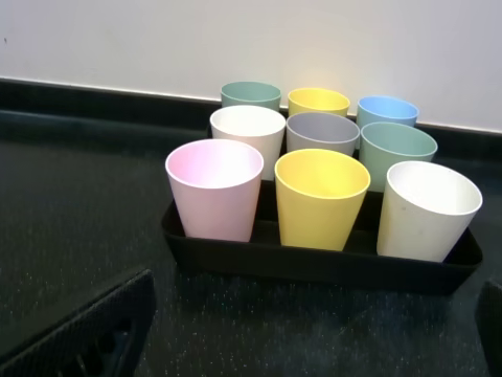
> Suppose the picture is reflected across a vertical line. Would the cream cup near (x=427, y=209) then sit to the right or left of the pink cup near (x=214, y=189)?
Left.
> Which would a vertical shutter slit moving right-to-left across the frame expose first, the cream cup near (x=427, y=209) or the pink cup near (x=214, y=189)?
The cream cup.
